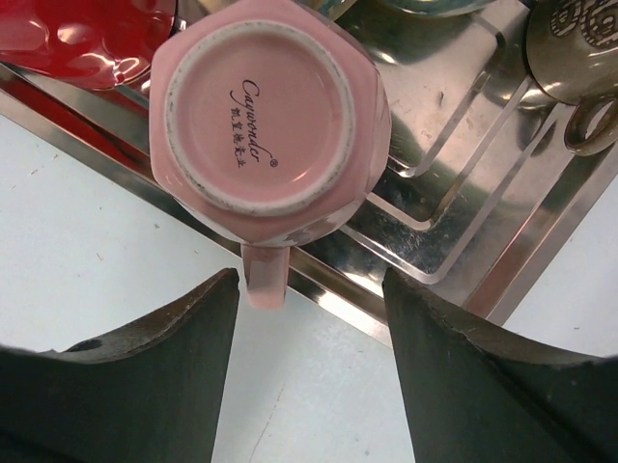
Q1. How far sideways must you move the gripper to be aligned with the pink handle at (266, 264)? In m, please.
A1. Estimate: 0.016 m to the left.

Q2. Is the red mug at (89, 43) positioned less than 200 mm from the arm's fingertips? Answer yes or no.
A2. yes

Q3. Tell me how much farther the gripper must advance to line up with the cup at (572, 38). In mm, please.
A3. Around 91 mm to go.

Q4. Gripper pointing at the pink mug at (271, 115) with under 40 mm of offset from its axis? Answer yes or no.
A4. no

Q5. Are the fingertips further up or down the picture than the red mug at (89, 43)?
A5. In the picture, the fingertips appear further down.

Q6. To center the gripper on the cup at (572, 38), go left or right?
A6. I'm going with right.

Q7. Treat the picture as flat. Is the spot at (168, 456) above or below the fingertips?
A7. The spot at (168, 456) appears below the fingertips in the picture.

